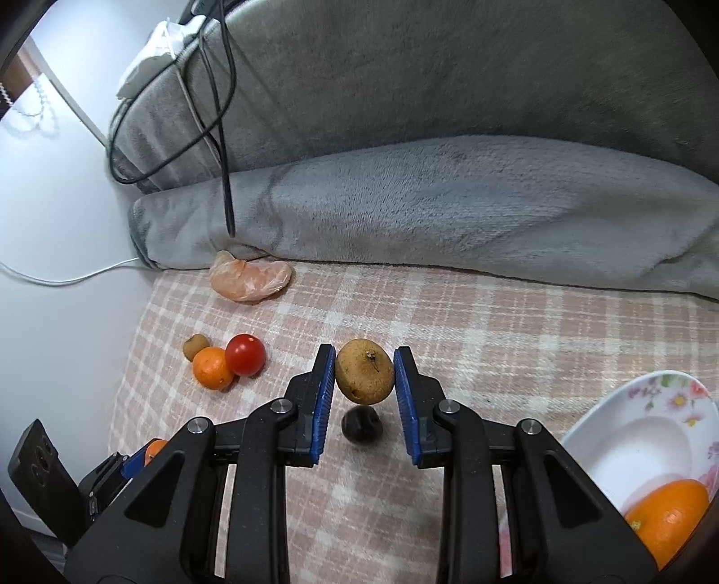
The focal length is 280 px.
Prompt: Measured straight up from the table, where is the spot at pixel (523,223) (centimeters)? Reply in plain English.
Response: Its height is 4.0 cm.

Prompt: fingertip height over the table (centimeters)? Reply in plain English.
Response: The tips are 4.5 cm up.

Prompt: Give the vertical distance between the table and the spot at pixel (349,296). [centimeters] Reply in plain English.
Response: It's 0.0 cm up.

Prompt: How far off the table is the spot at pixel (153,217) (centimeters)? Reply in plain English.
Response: Its height is 6.7 cm.

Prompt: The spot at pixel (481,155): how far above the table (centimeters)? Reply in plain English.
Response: It's 6.8 cm up.

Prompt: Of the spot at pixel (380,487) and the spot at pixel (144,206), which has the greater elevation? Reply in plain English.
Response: The spot at pixel (144,206) is higher.

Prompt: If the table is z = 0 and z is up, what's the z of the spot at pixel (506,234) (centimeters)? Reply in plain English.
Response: It's 3.5 cm up.

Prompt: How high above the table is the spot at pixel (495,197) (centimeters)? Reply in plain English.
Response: It's 5.1 cm up.

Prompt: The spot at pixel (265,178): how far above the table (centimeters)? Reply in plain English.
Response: It's 6.6 cm up.

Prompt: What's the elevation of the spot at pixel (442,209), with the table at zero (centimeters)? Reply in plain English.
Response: It's 4.9 cm up.

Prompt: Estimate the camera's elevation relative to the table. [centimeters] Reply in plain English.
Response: It's 16.8 cm up.

